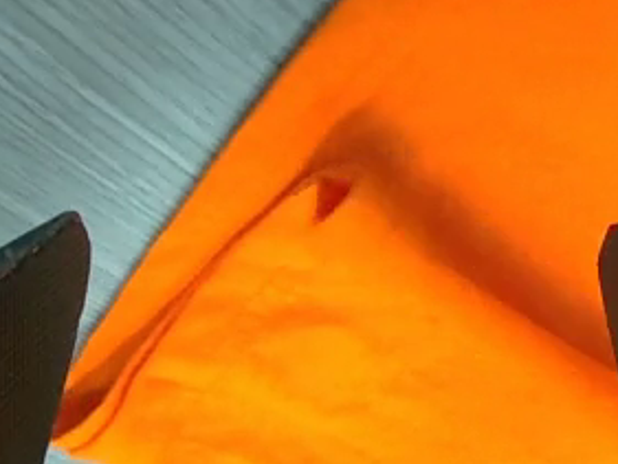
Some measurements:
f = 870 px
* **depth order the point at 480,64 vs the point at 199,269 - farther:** the point at 199,269
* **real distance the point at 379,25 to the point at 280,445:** 5.3 inches
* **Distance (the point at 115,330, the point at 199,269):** 1.2 inches
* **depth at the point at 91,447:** 10.1 inches
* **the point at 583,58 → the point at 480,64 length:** 1.0 inches
